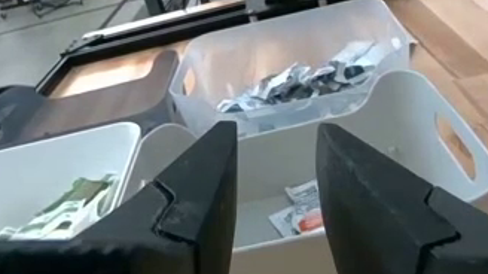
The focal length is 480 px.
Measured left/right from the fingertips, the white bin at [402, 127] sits 4.3 in right.
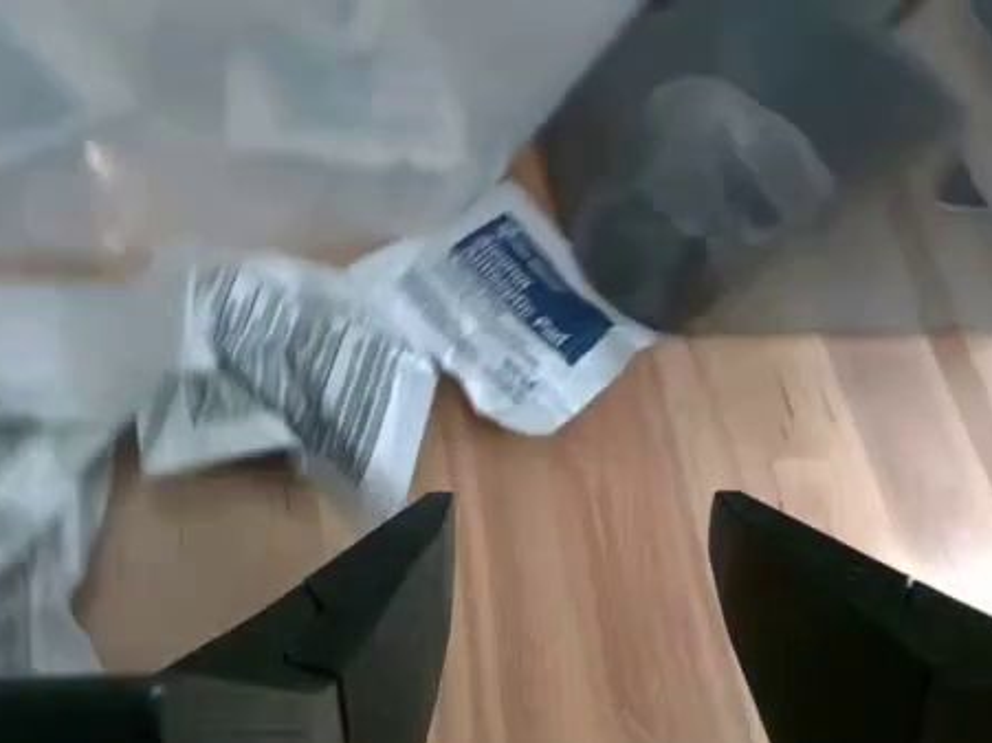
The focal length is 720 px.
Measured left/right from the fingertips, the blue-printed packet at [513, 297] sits 0.5 in left.
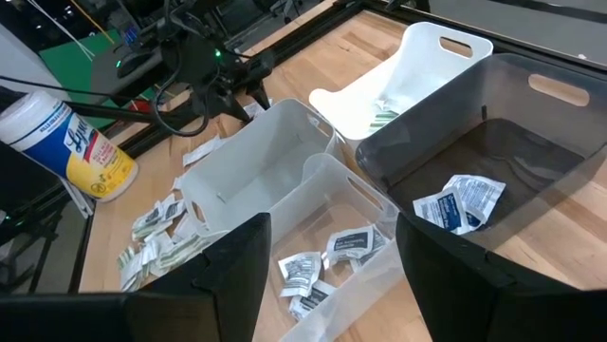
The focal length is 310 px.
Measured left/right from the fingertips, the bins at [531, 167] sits 8.4 in right.
